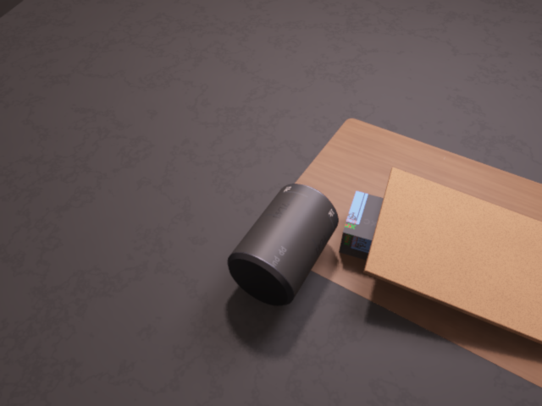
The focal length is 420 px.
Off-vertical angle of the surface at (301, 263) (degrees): 32
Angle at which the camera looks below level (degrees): 48
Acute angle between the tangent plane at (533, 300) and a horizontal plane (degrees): 9
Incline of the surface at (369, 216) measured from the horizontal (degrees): 0
